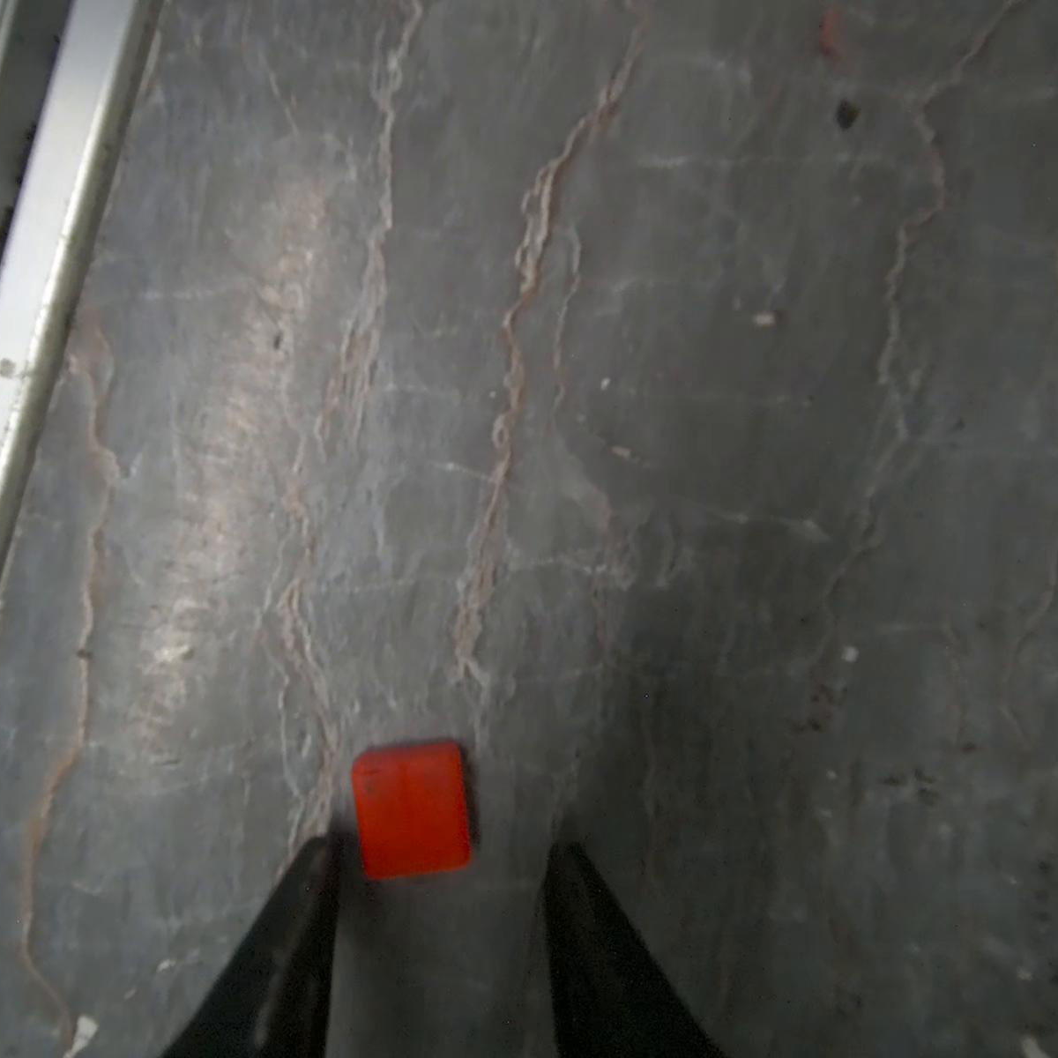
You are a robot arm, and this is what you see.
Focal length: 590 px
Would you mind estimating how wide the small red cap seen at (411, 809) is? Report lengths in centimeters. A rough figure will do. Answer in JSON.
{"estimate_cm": 2}
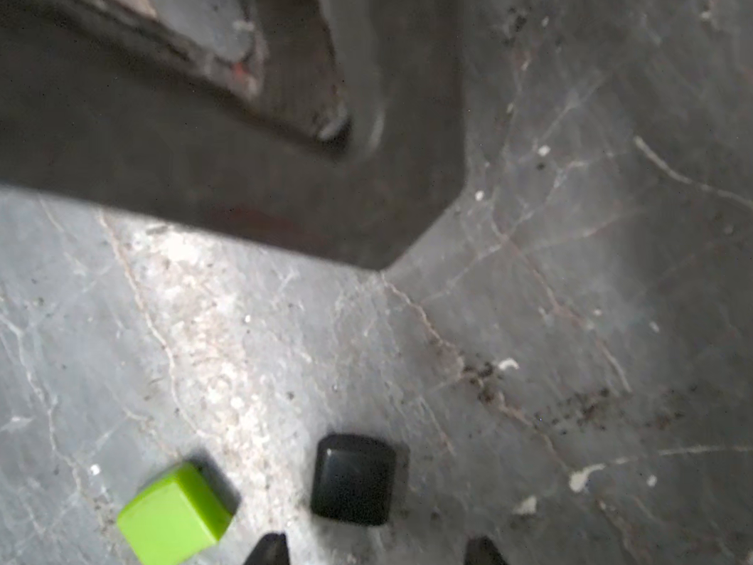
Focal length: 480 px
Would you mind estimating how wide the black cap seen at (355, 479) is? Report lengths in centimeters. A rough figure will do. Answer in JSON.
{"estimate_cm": 2}
